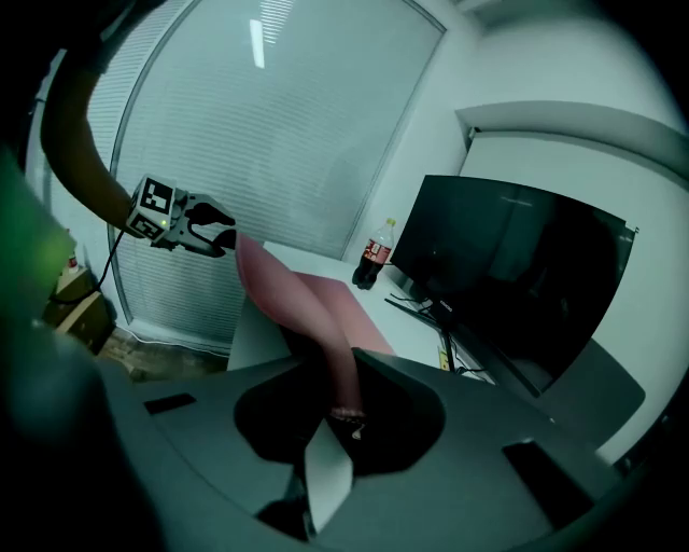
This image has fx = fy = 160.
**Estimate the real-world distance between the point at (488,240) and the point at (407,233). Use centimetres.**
The distance is about 30.2 centimetres.

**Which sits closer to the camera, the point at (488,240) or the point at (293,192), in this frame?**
The point at (488,240), I think.

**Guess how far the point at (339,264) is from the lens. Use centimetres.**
Estimated at 71.6 centimetres.

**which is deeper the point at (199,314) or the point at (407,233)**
The farther one is the point at (199,314).

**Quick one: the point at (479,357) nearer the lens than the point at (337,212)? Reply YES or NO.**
YES

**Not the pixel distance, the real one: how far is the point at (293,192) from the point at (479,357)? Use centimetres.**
~85.9 centimetres

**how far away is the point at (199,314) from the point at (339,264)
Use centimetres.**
Roughly 80.3 centimetres.

